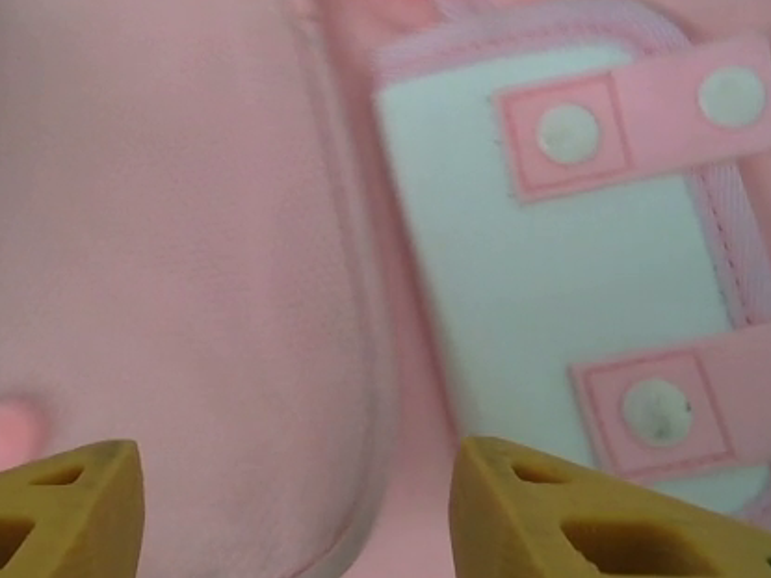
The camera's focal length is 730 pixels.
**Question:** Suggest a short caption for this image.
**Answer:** Pink fabric with snap fasteners

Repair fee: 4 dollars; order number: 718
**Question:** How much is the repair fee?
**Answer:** 4 dollars

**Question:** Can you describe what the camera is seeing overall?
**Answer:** This is a slightly blurry close-up of soft pink fabric, with a rounded, seamed edge on the left. On the right is a white panel with pink trim, crossed by two pink straps with round whitish snaps. Two yellowish gripper fingers reach in from the bottom of the picture.

**Question:** sideways offset the point at (93, 235) vs gripper
(in centimeters)
**Answer:** 4.7 cm to the left

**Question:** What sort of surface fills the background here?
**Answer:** The background is mostly pink, fabric-like material.

